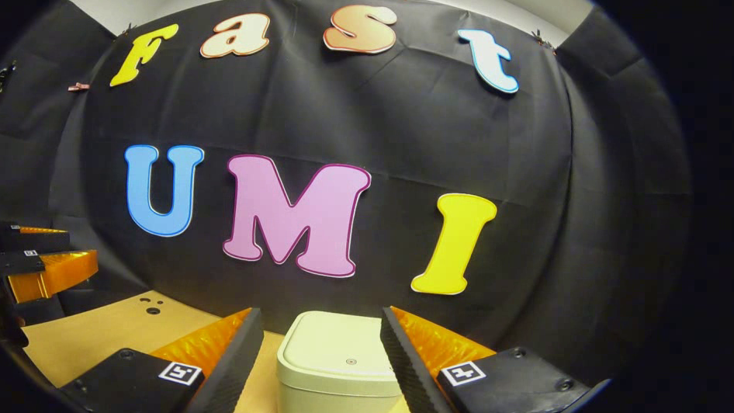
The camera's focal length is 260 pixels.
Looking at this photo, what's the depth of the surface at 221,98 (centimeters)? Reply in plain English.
It's about 50.8 cm away.
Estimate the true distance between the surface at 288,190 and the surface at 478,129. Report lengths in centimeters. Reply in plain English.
49.7 cm
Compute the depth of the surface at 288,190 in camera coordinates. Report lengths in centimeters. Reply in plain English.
55.3 cm or so.
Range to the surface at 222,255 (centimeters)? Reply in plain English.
Its depth is about 58.0 cm.
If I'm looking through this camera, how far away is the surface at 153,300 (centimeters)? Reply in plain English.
About 60.4 cm from the camera.
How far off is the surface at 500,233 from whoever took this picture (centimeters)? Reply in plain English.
The surface at 500,233 sits about 58.7 cm away.
